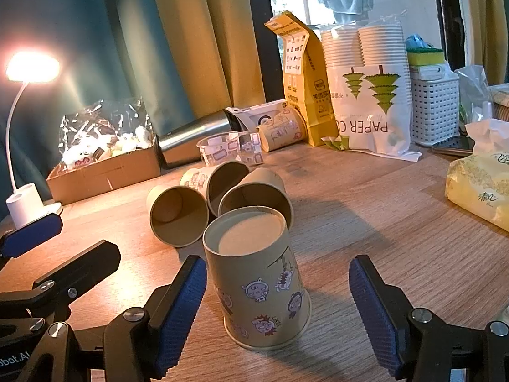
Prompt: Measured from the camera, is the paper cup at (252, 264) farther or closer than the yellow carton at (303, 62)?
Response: closer

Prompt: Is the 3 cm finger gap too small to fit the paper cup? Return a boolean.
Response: true

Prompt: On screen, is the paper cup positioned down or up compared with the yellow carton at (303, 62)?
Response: down

